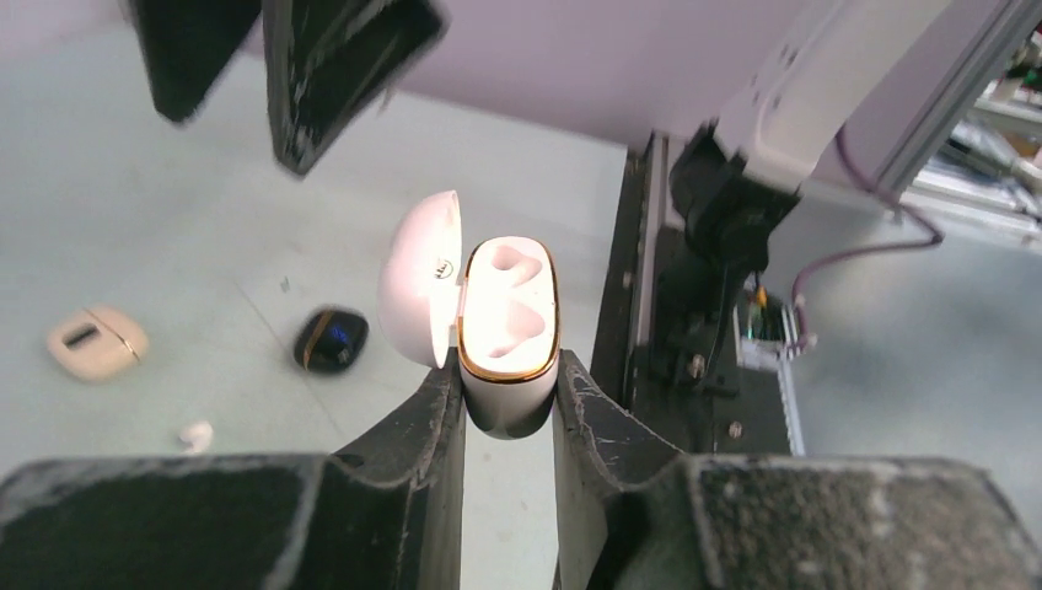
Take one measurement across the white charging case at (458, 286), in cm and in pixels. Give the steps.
Real size ≈ 4.7 cm
Edges: (398, 229), (555, 379)
Size in pixels = √((555 - 398)² + (379 - 229)²) = 217 px
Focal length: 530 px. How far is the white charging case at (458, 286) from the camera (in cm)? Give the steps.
Distance = focal length · real size / size in pixels = 530 · 4.7 / 217 = 11.5 cm
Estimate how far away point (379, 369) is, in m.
0.378
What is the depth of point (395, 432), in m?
0.088
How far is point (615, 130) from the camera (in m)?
0.714
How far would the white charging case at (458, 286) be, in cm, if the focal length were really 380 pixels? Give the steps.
Distance = focal length · real size / size in pixels = 380 · 4.7 / 217 = 8.2 cm
